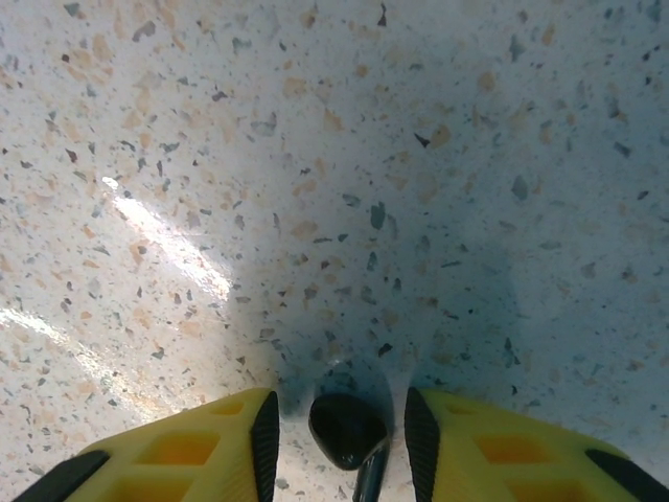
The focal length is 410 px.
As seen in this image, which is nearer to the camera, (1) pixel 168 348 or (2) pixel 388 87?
(2) pixel 388 87

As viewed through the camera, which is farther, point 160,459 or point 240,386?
point 240,386

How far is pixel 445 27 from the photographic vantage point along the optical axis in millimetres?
68

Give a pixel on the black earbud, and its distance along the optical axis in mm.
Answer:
(347, 429), 89 mm

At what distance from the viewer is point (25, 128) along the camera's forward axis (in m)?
0.082

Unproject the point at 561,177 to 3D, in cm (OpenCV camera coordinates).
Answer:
(4.1, -1.4, 7.3)

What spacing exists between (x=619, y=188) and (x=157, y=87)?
0.285 ft

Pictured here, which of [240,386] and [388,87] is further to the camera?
[240,386]

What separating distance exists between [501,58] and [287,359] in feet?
0.238

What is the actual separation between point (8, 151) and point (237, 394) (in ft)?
0.228

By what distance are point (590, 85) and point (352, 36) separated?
0.041 meters

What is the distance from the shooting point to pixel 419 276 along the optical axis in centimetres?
8.2

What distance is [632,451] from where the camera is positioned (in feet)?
0.293

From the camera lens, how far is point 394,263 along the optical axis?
0.269ft

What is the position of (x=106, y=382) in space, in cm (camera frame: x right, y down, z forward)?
(-5.7, 3.2, 10.1)

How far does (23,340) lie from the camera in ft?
0.327

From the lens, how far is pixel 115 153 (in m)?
0.082

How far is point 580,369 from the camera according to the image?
0.085m
